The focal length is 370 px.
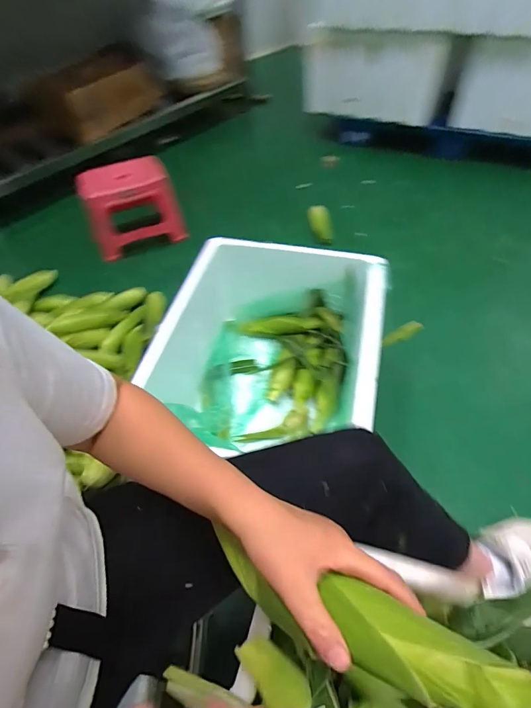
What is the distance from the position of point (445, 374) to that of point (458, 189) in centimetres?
96.4

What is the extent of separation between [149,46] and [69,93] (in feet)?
1.667

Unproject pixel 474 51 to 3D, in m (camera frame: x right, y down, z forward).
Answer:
(0.887, -1.284, 1.582)

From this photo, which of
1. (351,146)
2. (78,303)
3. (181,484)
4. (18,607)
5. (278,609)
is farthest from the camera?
(351,146)

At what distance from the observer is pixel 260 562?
0.975 ft

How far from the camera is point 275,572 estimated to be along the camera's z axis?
0.290m

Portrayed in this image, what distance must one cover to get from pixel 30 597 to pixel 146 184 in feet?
4.575

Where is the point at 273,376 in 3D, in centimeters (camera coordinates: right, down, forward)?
(2.1, 6.1, 101.8)

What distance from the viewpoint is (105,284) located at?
160.3cm

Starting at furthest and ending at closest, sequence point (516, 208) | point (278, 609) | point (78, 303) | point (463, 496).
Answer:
point (516, 208), point (78, 303), point (463, 496), point (278, 609)

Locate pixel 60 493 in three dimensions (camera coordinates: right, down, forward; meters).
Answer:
(-0.153, 0.104, 0.278)

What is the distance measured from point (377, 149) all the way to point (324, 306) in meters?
1.394

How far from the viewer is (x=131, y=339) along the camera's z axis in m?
1.167

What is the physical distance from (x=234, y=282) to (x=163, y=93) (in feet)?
5.545

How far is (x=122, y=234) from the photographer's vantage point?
1436mm

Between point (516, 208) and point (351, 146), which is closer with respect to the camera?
point (516, 208)

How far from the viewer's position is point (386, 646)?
0.818 feet

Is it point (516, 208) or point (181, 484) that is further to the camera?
point (516, 208)

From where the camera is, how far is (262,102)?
86.82 inches

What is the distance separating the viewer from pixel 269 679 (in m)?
0.396

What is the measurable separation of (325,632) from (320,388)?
2.396 feet

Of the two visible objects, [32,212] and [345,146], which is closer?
[32,212]

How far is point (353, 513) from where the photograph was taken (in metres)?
0.453
